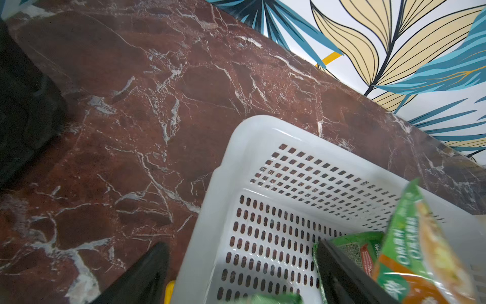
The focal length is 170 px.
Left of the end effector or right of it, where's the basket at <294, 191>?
Right.
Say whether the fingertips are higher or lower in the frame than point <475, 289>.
Higher.
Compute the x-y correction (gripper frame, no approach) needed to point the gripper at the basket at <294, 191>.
Right: 6.7 cm / down: 5.5 cm.
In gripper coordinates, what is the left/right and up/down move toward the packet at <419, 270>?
Right: 14.0 cm / down: 5.2 cm.
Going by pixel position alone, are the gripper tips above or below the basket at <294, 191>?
Below.
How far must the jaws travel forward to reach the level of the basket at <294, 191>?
11.3 cm.
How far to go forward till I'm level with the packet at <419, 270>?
1.8 cm.
